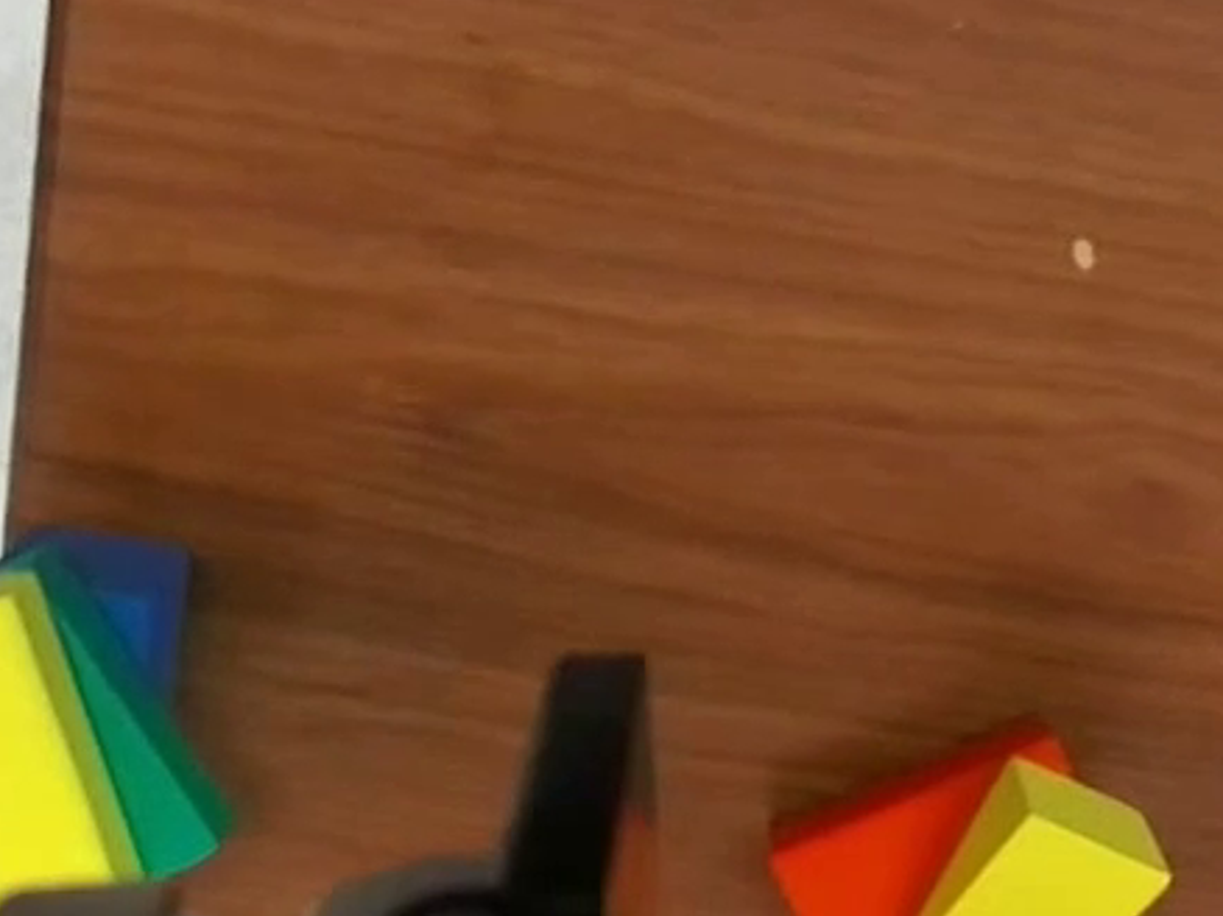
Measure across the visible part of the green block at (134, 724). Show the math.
True size: about 5.7 cm
Endpoints: (64, 558), (193, 864)
Size in pixels = sqrt((193 - 64)^2 + (864 - 558)^2) = 332 px
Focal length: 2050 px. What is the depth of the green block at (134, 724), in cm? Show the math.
Distance = focal length * true size / size in pixels = 2050 * 5.7 / 332 = 35.2 cm
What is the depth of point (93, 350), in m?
0.374
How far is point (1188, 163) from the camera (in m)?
0.372
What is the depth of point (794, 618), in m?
0.395
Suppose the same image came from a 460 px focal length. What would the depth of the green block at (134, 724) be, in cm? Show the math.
Distance = focal length * true size / size in pixels = 460 * 5.7 / 332 = 7.9 cm
